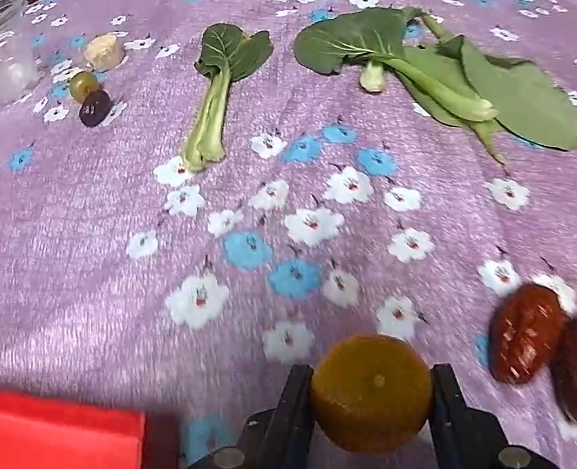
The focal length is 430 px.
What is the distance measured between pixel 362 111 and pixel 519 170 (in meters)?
0.102

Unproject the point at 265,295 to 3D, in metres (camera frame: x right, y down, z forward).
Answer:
(-0.010, 0.026, 0.181)

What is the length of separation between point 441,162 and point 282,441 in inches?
7.26

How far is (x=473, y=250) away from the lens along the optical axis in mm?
188

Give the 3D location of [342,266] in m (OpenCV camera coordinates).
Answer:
(0.024, 0.014, 0.186)

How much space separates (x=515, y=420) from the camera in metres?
0.138

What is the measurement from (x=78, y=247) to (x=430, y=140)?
8.02 inches

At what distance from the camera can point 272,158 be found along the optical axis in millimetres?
229

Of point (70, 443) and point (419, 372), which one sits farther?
point (70, 443)

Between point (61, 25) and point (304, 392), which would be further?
point (61, 25)

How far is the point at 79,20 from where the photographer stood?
38.4cm

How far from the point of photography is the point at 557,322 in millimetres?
142

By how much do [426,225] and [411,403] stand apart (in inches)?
4.68

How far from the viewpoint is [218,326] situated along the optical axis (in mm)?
174

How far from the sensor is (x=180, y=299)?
0.182 meters

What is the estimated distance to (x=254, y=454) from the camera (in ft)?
0.262

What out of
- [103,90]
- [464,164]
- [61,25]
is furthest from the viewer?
[61,25]

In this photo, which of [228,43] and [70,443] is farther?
[228,43]

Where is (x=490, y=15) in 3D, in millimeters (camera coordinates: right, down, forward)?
(190, -226, 350)

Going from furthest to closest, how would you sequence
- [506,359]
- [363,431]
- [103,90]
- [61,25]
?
1. [61,25]
2. [103,90]
3. [506,359]
4. [363,431]

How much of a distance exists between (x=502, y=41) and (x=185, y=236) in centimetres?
31.4

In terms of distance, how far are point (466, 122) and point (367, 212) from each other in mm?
99

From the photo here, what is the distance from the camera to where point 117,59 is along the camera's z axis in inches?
12.15
